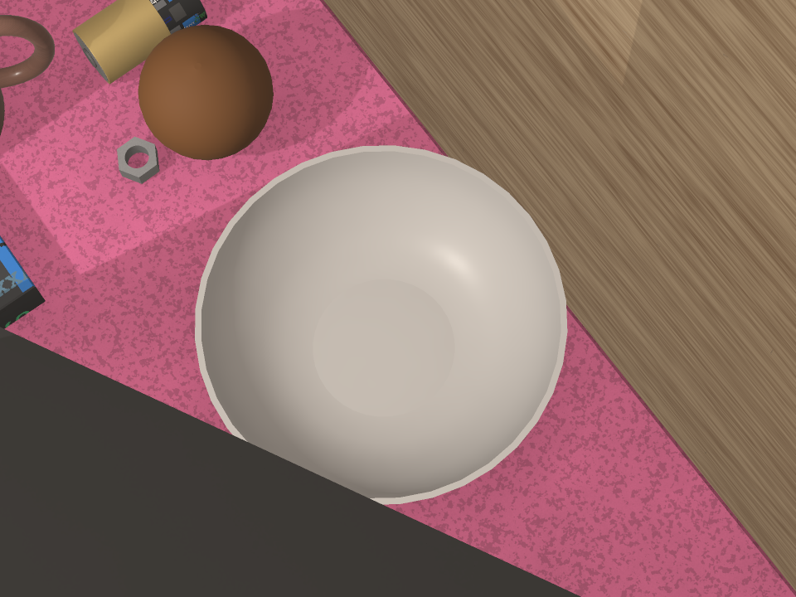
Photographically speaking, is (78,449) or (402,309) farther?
(402,309)

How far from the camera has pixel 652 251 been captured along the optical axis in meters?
1.27

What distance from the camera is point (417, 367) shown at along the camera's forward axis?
0.95m

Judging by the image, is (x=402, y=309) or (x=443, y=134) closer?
(x=402, y=309)

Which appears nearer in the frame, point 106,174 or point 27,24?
point 27,24

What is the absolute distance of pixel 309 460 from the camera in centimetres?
91.6

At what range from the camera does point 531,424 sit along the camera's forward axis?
0.89 m

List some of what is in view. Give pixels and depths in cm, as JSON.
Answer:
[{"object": "battery", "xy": [133, 31], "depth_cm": 96.9}, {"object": "nut", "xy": [133, 149], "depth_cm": 97.8}]

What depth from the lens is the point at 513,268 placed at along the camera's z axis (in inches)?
36.87

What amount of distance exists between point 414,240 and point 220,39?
137 millimetres

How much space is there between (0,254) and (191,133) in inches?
4.39

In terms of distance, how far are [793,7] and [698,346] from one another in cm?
49.1

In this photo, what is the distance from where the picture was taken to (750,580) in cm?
91.7

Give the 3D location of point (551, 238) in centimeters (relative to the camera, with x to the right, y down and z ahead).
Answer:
(11.8, -4.6, 147.9)

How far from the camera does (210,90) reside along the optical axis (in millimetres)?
924

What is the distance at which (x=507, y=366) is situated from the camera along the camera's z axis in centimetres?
93.4

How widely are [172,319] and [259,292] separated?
0.05 meters

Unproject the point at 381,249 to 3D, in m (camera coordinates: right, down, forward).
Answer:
(-0.008, -0.024, 0.960)
